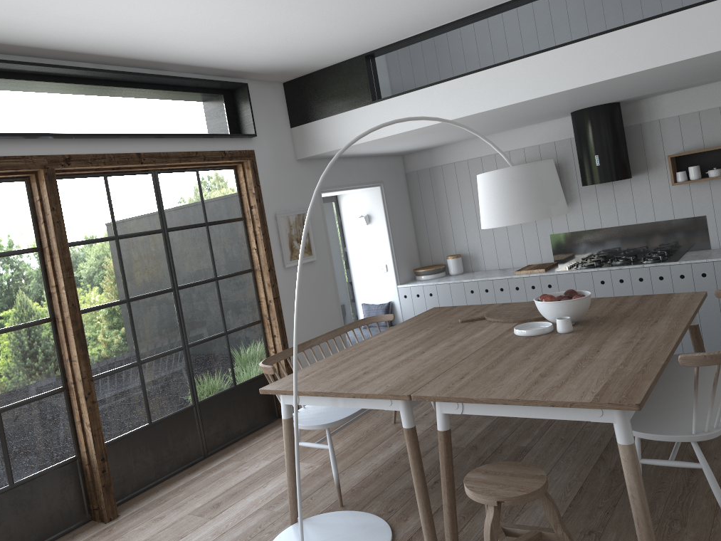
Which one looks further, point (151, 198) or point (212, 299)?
point (212, 299)

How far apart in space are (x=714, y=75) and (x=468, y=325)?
280 centimetres

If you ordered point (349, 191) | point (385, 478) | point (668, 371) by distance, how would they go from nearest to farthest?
point (668, 371), point (385, 478), point (349, 191)

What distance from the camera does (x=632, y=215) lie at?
591 centimetres

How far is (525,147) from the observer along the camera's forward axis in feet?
20.8

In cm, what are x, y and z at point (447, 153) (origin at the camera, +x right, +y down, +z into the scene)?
(93, -127, 682)

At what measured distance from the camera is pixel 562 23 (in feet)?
13.8

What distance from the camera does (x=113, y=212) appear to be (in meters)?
4.15

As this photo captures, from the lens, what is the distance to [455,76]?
15.1 ft

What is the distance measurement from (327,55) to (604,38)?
2004 millimetres

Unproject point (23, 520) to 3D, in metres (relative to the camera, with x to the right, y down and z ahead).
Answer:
(-1.91, 1.41, 3.54)

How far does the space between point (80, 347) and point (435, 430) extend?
7.96 ft

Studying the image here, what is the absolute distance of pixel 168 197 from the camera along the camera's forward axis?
454 centimetres

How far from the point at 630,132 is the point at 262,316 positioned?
3.69 meters

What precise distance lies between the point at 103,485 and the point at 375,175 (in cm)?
402

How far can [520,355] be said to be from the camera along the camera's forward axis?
3.20m

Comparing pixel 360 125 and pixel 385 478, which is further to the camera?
pixel 360 125

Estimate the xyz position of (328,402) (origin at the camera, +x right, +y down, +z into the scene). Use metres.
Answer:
(-0.16, 0.66, 3.21)

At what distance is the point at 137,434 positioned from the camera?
4.19 m

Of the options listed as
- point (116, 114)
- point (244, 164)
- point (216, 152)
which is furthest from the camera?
point (244, 164)

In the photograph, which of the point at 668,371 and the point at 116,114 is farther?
the point at 116,114

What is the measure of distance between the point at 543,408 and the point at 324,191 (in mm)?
3691

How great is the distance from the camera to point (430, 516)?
2957 millimetres
